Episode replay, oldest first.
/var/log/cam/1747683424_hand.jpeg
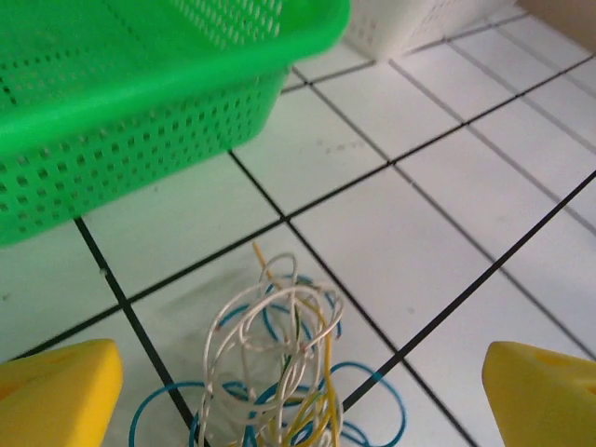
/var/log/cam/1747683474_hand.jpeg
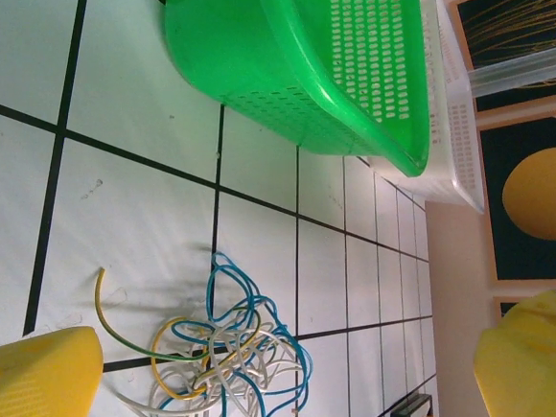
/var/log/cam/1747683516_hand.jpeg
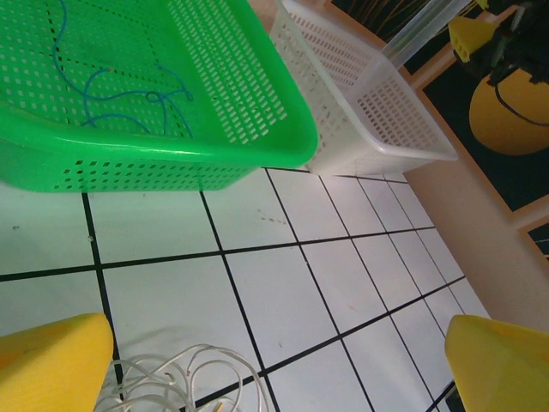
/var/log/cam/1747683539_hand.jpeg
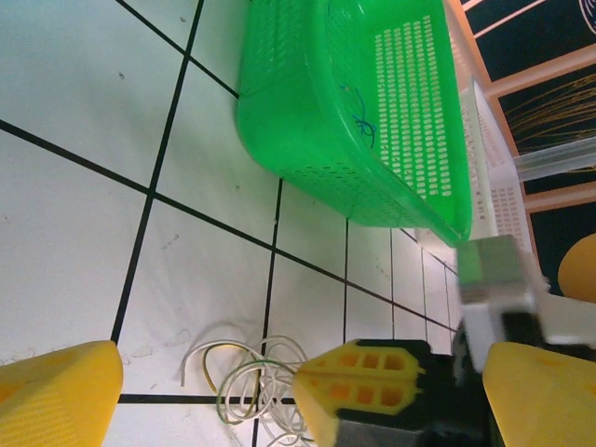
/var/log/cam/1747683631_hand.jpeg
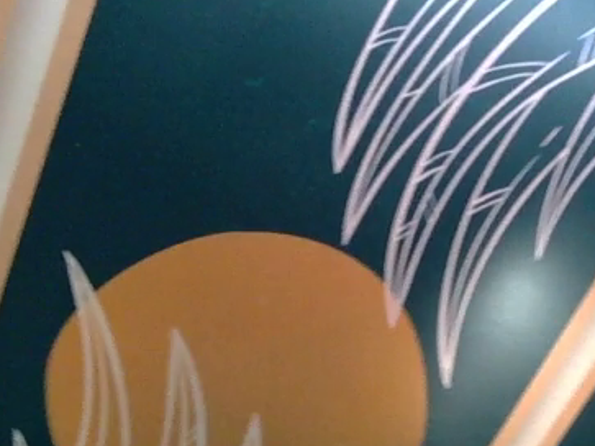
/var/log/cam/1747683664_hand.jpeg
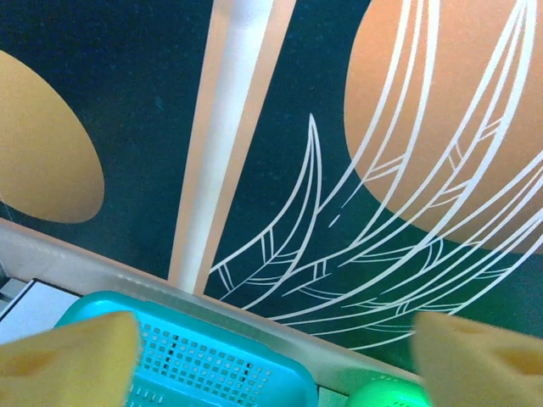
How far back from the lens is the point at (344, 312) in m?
0.331 m
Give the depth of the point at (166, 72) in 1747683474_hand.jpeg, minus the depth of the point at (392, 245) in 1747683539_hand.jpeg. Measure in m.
-0.221 m
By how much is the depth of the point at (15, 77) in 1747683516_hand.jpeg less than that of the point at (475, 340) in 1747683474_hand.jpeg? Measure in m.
0.458 m
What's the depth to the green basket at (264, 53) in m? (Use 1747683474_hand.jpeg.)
0.179 m
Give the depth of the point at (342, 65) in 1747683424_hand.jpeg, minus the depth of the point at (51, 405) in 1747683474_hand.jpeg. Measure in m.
0.257 m
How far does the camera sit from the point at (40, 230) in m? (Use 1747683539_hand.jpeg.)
0.152 m
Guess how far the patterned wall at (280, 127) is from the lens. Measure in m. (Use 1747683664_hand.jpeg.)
0.214 m
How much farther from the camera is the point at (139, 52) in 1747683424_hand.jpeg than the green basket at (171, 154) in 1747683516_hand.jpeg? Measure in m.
0.096 m
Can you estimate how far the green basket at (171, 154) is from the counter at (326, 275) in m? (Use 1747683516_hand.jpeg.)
0.233 m
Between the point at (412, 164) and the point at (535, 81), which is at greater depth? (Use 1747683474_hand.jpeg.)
the point at (535, 81)
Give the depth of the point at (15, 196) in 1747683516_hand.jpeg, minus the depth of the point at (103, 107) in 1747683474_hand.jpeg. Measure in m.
0.031 m
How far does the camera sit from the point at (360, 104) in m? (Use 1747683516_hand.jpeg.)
0.702 m
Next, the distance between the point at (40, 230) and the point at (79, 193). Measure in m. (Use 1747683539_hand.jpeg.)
0.024 m
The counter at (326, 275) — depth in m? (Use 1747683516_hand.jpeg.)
0.361 m
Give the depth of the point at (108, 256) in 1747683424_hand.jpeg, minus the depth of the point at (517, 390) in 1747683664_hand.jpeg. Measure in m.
0.125 m
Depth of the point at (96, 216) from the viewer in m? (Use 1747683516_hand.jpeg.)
0.238 m
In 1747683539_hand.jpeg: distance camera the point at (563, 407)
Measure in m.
0.068 m
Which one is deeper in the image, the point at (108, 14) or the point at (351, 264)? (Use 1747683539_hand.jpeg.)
the point at (351, 264)
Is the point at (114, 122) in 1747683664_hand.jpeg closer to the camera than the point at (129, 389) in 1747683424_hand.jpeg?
no
